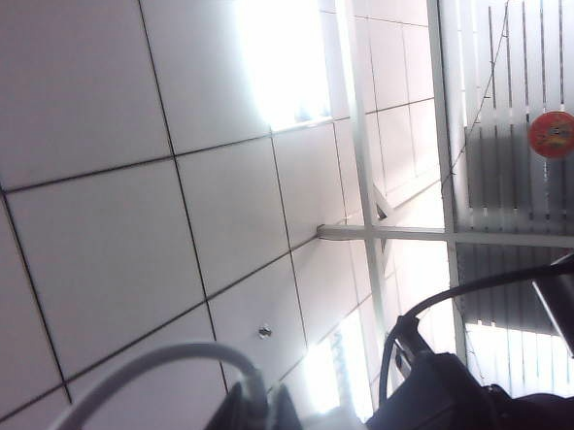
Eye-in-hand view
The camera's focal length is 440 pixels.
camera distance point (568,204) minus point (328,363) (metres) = -0.73
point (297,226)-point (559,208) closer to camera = point (559,208)
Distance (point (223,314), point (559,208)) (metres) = 1.34
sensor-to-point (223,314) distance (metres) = 1.77
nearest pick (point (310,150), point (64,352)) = point (64,352)
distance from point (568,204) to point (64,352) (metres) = 1.76
